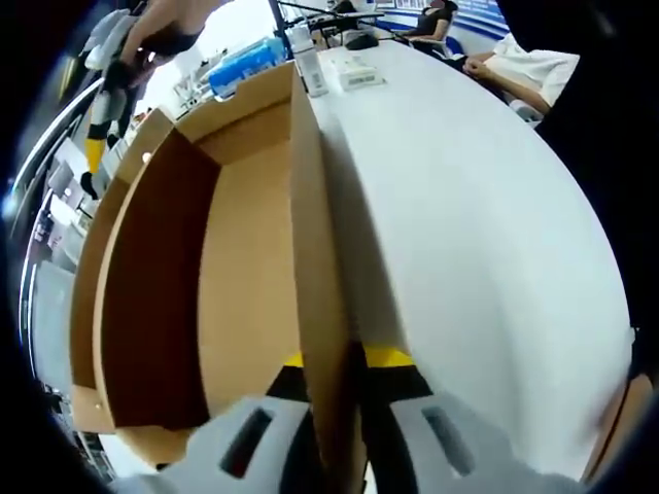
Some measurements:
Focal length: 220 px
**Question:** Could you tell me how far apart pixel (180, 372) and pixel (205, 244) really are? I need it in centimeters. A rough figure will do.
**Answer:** 13 centimeters

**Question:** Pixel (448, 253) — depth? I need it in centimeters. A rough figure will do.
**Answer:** 14 centimeters

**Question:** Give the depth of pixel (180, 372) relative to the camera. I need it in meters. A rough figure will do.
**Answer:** 0.13 meters

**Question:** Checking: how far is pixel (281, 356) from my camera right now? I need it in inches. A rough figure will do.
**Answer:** 5 inches

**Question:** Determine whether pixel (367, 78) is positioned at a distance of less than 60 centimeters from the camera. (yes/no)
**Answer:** yes

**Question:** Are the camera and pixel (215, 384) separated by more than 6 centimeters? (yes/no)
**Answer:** yes

